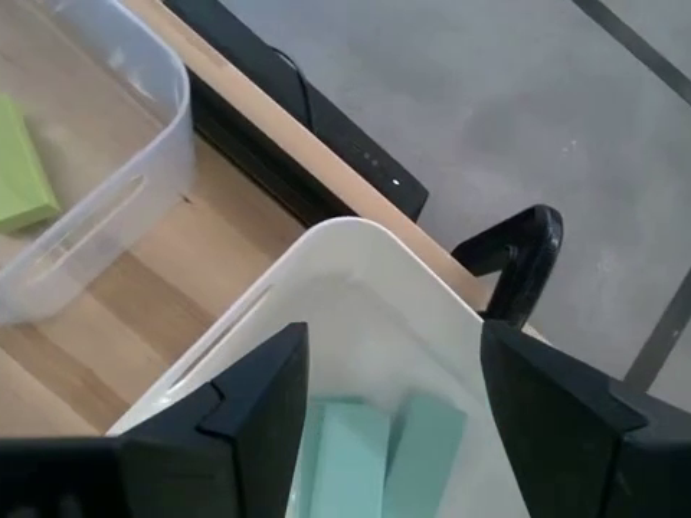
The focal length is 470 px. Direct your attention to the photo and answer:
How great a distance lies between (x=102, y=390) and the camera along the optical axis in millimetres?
230

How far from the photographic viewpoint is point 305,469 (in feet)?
0.755

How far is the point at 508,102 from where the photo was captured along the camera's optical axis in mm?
1292

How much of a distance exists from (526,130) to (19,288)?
4.341 ft

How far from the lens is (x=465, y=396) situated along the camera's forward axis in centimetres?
25.0

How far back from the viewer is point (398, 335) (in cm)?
25.1

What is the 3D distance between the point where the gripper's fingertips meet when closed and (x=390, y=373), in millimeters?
145

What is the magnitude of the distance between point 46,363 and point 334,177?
170 mm

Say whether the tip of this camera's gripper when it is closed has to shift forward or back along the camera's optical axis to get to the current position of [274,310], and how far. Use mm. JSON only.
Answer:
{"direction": "forward", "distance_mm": 128}

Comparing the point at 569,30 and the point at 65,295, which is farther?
the point at 569,30

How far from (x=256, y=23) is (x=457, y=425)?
1241 millimetres

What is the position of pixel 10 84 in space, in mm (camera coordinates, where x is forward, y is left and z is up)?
(252, 180, 94)

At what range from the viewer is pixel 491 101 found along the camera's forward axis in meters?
1.283

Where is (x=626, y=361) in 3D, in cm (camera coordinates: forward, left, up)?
(117.8, -72.5, -26.6)

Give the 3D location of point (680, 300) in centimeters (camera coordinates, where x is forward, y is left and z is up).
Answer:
(124.8, -91.8, -11.3)

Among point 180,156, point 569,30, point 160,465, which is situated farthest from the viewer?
point 569,30

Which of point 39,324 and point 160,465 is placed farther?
point 39,324

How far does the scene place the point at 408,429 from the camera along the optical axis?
23.2cm

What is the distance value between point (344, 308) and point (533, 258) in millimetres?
99

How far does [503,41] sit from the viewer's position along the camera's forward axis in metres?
1.334

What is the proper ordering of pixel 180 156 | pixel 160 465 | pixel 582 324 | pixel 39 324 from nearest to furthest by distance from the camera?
pixel 160 465, pixel 180 156, pixel 39 324, pixel 582 324

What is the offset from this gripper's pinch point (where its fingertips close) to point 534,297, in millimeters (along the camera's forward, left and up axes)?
(115, -79, 0)

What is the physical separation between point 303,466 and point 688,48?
5.988 feet

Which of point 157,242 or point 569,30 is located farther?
point 569,30

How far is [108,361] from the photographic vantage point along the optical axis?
0.233 m

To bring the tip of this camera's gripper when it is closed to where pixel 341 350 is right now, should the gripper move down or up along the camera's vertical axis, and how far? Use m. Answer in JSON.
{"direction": "down", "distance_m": 0.029}

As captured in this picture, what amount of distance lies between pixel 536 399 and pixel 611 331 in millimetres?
1303
